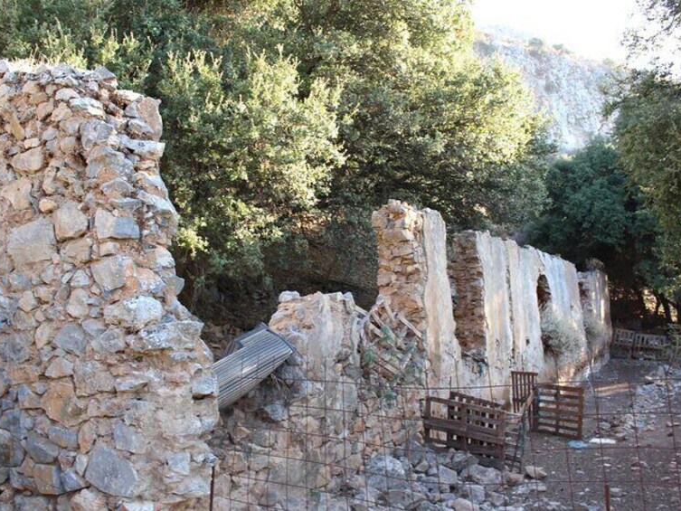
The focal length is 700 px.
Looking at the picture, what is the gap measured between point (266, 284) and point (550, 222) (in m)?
13.8

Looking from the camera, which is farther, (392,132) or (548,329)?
(548,329)

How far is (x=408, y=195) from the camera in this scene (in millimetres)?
14277

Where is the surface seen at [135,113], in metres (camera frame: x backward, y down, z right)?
(-4.56, -0.93, -1.35)

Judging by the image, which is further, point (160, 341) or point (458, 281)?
point (458, 281)

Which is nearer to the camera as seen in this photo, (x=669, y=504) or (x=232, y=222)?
(x=669, y=504)

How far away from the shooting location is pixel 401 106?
1306 cm

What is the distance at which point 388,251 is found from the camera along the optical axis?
9.41 metres

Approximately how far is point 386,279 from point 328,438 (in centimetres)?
295

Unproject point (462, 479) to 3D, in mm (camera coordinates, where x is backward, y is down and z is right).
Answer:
(-7504, 2420, 1318)

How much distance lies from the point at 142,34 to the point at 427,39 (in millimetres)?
5734

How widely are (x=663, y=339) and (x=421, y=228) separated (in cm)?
1538

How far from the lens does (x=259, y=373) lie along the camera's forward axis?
590 centimetres

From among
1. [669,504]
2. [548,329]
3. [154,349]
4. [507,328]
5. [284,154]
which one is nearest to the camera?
[154,349]

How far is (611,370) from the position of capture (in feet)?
64.3

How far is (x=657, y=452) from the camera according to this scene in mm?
9088

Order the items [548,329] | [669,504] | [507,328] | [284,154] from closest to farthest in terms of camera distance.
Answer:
1. [669,504]
2. [284,154]
3. [507,328]
4. [548,329]

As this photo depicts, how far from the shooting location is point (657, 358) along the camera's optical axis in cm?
2041

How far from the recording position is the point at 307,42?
13143mm

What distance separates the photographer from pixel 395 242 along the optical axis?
367 inches

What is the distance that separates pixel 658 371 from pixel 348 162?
32.3ft

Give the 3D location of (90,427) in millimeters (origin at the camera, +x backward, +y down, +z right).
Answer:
(-4071, 1004, -1459)

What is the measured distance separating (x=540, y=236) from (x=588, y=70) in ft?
115
